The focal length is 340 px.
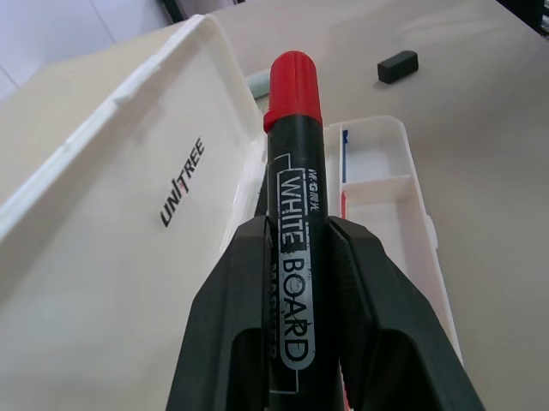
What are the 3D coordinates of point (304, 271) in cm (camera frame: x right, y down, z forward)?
(0.7, 1.5, 8.1)

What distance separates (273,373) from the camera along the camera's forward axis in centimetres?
7.4

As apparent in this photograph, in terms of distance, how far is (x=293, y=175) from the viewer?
9.6cm

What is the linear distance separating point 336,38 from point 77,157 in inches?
14.75

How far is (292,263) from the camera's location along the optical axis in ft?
0.27

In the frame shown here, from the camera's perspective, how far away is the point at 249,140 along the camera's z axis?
0.672 ft

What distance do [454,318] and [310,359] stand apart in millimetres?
83

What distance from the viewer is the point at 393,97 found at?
269 mm

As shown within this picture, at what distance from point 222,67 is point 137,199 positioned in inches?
4.15

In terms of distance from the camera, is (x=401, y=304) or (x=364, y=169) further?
(x=364, y=169)

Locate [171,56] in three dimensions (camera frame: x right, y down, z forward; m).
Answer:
(-0.041, -0.061, 0.135)

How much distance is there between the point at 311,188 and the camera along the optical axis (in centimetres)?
9.4

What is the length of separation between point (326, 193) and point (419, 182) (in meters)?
0.12

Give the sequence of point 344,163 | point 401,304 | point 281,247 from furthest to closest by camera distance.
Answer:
point 344,163, point 281,247, point 401,304

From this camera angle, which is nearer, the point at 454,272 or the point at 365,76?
the point at 454,272

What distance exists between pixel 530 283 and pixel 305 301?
0.368ft

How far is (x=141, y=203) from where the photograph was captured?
10.8 cm

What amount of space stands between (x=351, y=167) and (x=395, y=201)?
43 millimetres

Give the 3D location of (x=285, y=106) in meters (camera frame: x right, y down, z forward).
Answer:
(0.004, -0.033, 0.111)

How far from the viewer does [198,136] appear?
0.492ft

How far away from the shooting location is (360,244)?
75 mm

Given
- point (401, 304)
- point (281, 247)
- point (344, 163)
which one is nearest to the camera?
point (401, 304)
